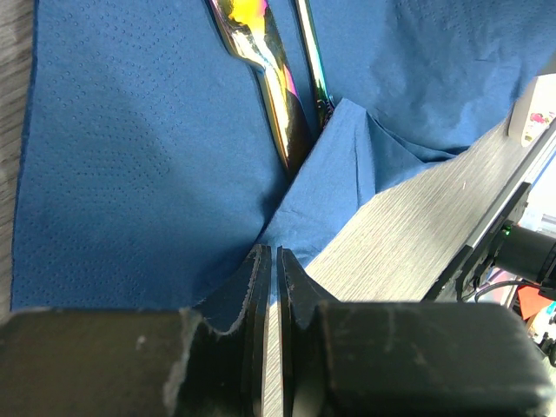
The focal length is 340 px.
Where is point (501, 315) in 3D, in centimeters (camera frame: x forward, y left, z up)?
(3.4, -2.3, -1.1)

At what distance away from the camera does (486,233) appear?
16.70 inches

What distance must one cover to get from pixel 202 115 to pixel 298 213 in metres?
0.066

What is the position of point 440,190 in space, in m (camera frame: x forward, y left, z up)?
(0.278, -0.132, 0.016)

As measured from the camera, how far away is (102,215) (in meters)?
0.100

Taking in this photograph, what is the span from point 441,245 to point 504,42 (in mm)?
222

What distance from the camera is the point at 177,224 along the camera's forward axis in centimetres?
11.8

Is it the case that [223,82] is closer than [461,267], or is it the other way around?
[223,82]

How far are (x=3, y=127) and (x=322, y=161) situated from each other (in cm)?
11.5

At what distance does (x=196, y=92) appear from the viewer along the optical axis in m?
0.107

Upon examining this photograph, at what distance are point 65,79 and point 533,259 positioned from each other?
0.502m

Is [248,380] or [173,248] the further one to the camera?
[173,248]

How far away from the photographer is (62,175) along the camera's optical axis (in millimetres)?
89

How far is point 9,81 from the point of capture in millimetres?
77

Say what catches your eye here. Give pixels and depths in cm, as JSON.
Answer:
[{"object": "napkin", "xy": [130, 174], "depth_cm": 10.1}]

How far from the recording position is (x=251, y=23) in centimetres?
10.8

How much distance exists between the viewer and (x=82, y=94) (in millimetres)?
86

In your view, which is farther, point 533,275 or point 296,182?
point 533,275
